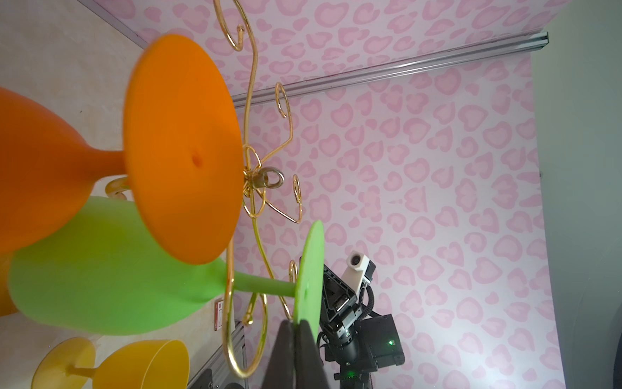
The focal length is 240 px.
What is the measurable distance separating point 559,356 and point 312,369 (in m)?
0.998

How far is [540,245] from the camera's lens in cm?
71.8

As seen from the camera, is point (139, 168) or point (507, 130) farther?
point (507, 130)

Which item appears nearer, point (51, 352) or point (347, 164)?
point (51, 352)

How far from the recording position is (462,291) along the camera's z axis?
0.740 meters

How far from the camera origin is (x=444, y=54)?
2.364ft

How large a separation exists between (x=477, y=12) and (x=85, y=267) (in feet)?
2.696

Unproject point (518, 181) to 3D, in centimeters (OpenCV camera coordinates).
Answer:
(58.7, -3.3, 72.6)

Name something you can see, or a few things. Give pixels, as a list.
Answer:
- orange wine glass [179,149]
- green wine glass [110,269]

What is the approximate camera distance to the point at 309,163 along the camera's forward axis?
806mm

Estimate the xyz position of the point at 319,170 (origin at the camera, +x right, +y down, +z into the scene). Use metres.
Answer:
(0.025, -0.073, 0.801)

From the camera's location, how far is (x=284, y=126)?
2.685 feet

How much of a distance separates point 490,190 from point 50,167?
0.901 meters

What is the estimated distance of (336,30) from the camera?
22.69 inches

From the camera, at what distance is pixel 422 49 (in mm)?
699

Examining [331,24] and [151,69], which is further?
[331,24]

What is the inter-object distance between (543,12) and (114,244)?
3.080ft

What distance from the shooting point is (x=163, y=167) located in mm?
71
